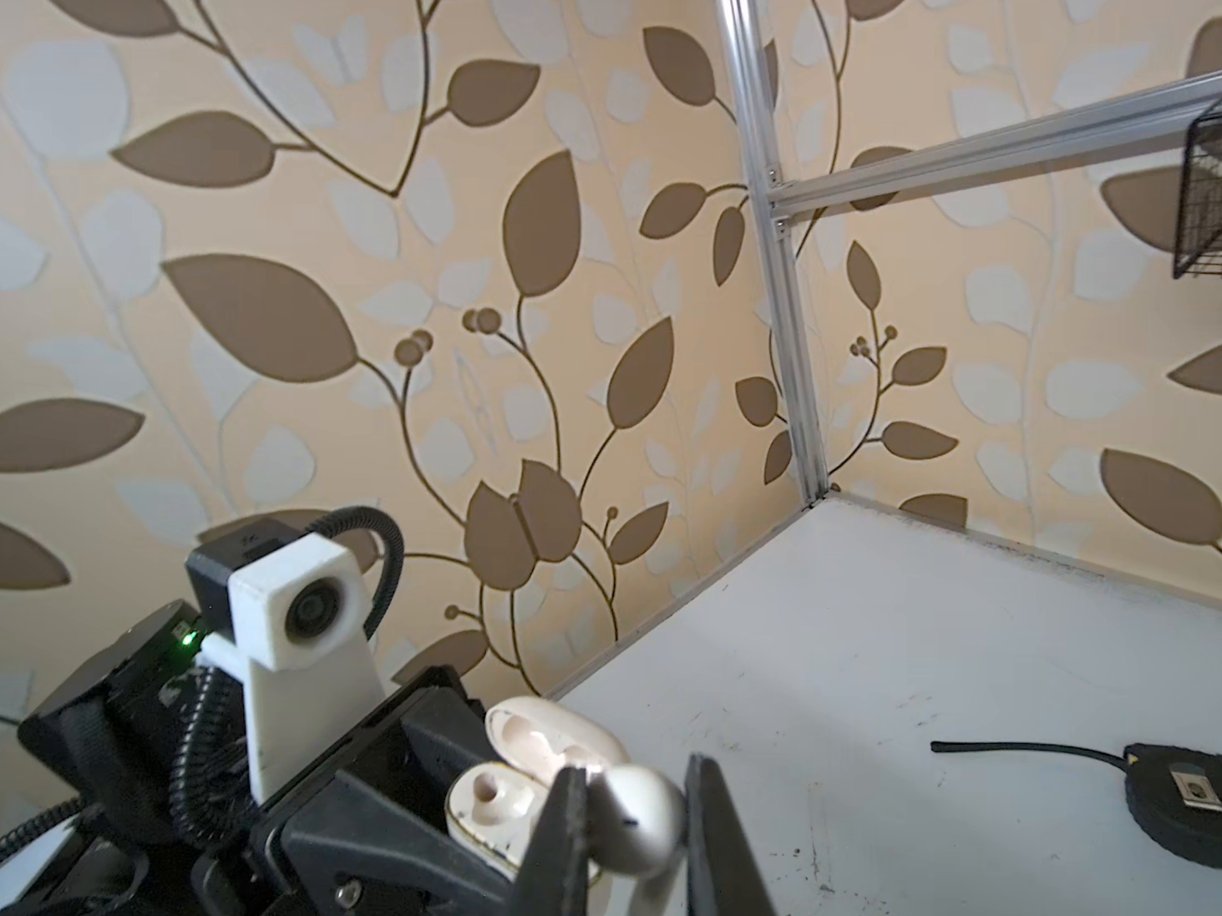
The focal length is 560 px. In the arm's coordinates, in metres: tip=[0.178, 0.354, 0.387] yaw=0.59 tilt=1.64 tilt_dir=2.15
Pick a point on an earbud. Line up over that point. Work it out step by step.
Earbud: pixel (641, 823)
Going straight down, the gripper lands at: (628, 798)
Offset right in the picture ≈ 0.001 m
Offset up in the picture ≈ -0.003 m
Picture right, in the arm's axes = (cos(yaw), sin(yaw)) = (cos(0.59), sin(0.59)) = (0.831, 0.556)
Picture up, in the arm's axes = (-sin(yaw), cos(yaw)) = (-0.556, 0.831)
Move = offset right × picture right + offset up × picture up = 0.001 × (0.831, 0.556) + (-0.003) × (-0.556, 0.831) = (0.002, -0.002) m
New position = tip + move = (0.178, 0.354) + (0.002, -0.002) = (0.180, 0.352) m
Length of the move = √(0.002² + (-0.002)²) = 0.003 m
Already lined up (within 0.02 m)? 0.003 < 0.02, so yes
